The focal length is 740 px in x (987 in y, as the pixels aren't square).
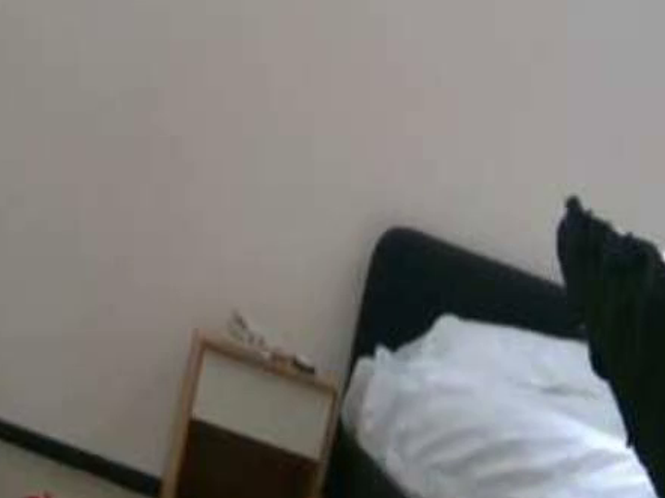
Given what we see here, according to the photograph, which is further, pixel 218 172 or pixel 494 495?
pixel 218 172

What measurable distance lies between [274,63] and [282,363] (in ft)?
2.453

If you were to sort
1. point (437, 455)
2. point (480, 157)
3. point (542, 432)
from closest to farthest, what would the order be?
point (542, 432)
point (437, 455)
point (480, 157)

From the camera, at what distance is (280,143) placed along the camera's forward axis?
2.368 metres

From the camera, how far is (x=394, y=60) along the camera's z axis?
2.432 m

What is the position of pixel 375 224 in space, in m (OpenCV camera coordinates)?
(0.127, -0.058, 2.431)

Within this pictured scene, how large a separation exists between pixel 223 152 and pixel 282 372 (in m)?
0.611

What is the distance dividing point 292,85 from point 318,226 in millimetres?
352

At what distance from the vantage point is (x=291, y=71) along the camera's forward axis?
7.778 feet

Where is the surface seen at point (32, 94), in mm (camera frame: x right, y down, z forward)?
(-959, -374, 2220)

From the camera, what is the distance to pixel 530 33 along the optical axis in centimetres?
251.2

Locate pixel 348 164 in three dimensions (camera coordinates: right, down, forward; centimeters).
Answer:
(4.0, -20.4, 241.0)

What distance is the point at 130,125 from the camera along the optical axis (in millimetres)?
2278

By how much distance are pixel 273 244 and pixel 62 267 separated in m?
0.679

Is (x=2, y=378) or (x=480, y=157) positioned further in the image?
(x=480, y=157)

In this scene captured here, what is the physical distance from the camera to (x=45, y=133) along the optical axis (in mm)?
2229

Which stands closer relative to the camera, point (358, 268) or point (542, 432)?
point (542, 432)

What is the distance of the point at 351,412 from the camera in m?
2.164

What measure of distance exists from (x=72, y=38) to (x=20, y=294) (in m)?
0.639

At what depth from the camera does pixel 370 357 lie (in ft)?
7.796

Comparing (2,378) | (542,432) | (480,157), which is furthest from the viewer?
(480,157)

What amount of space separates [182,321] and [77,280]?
1.154 feet

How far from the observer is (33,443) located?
2.219 m
